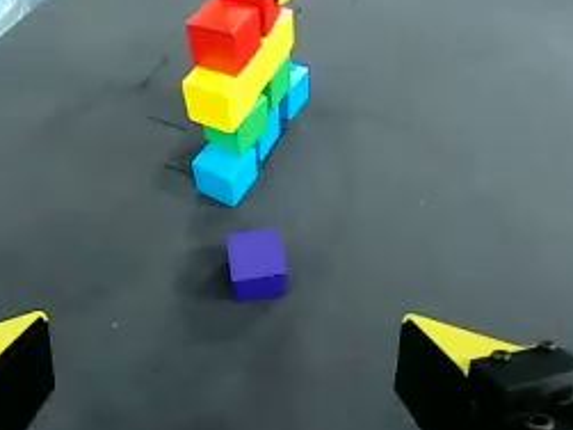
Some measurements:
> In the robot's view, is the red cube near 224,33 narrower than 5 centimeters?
Yes.
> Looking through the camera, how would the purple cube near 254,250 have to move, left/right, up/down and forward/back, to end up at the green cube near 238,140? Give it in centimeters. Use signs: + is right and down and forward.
[-0.8, -6.0, 2.9]
